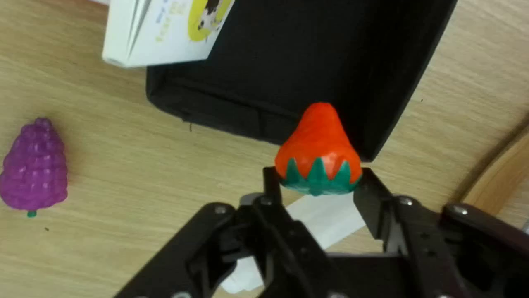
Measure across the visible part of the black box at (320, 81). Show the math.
Actual size ~ 17.8 cm
Endpoints: (146, 81), (419, 81)
Size in the image = 419 - 146 = 273 px
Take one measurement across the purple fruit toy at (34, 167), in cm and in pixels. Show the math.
Actual size ~ 7.4 cm
Endpoints: (34, 121), (34, 212)
Size in the image = 212 - 121 = 91 px
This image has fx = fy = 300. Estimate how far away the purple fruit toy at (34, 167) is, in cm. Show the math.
Depth = focal length * actual size / size in the image = 300 * 7.4 / 91 = 24.4 cm
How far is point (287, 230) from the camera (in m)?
0.099
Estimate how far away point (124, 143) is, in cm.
27.0
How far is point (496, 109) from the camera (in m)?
0.283
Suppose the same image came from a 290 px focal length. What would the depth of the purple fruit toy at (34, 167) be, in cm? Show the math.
Depth = focal length * actual size / size in the image = 290 * 7.4 / 91 = 23.6 cm
